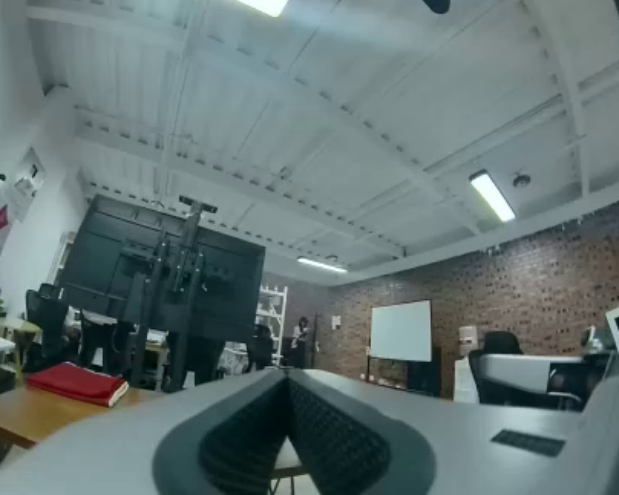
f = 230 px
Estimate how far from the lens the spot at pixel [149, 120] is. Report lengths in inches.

About 84.2 in.

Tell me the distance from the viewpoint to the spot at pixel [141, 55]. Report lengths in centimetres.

That's 144.0 cm.

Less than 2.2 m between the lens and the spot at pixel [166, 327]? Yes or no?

Yes.

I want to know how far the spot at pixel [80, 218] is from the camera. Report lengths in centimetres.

Approximately 329.9 cm.

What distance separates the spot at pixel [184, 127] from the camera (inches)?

Around 90.8 in.

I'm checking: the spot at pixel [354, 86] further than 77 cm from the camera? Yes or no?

Yes.

